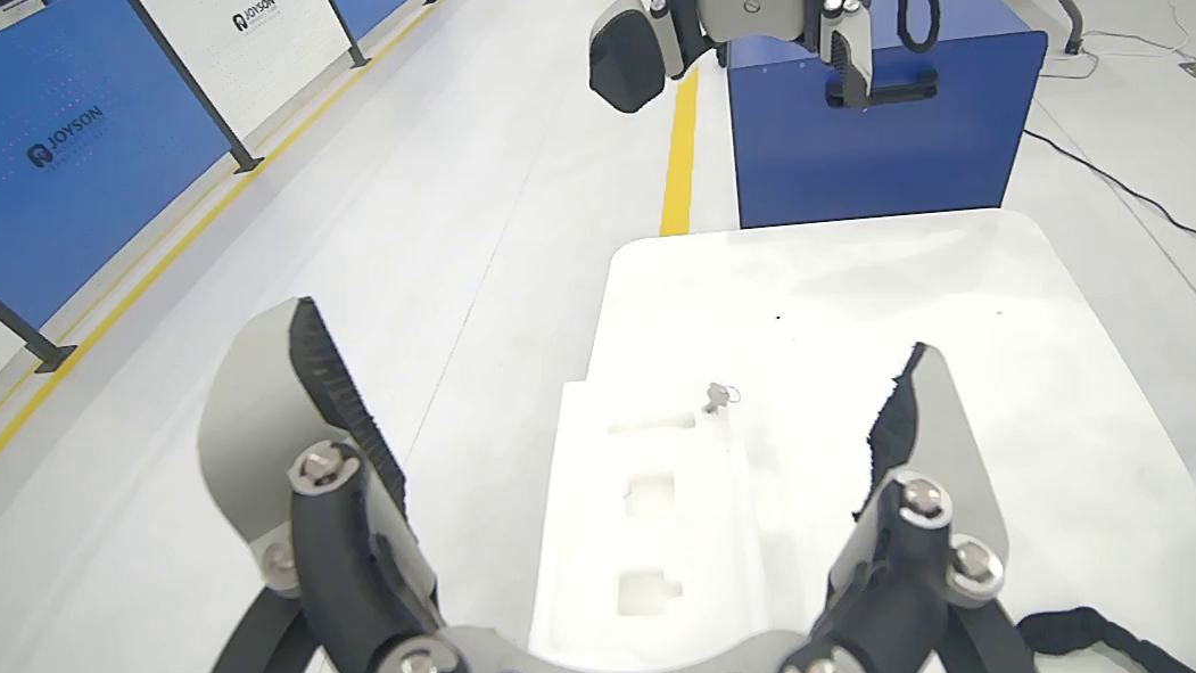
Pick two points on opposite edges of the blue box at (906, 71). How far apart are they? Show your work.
Real span ≈ 40.4 cm
Endpoints: (729, 86), (1041, 60)
Apparent span = √((1041 − 729)² + (86 − 60)²) = 313 px
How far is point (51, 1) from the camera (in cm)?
211.8
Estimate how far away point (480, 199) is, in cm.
225.6
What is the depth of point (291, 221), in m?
2.481
